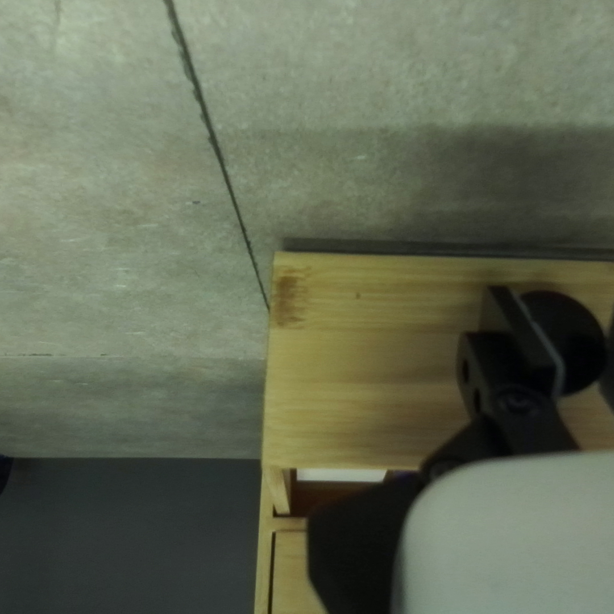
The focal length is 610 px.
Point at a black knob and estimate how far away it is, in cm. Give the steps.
Pixel: (567, 339)
Endpoints: (552, 291), (591, 383)
Apparent size = sqrt((591 - 552)^2 + (383 - 291)^2) = 100 px
Real size ≈ 2.7 cm
Depth = focal length * real size / apparent size = 610 * 2.7 / 100 = 16.5 cm
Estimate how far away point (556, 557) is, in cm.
6.8
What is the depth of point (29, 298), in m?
0.255
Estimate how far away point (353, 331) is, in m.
0.188
